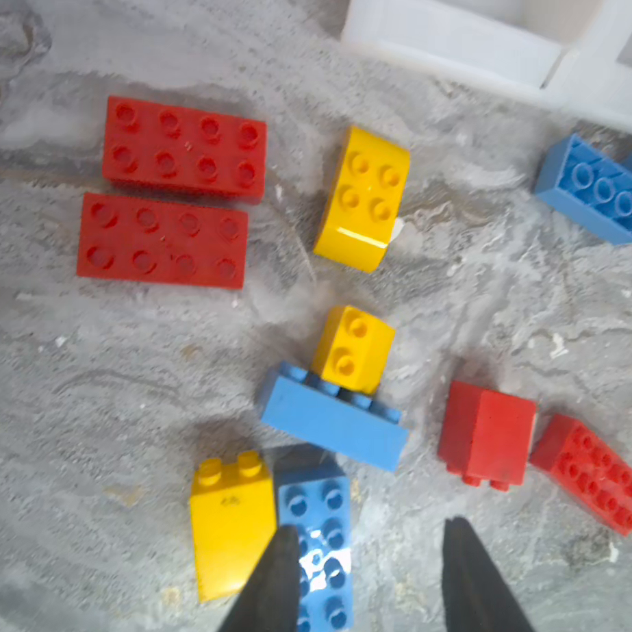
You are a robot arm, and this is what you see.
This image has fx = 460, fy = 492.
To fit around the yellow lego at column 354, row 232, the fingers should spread 32 millimeters.
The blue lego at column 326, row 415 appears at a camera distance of 198 millimeters.
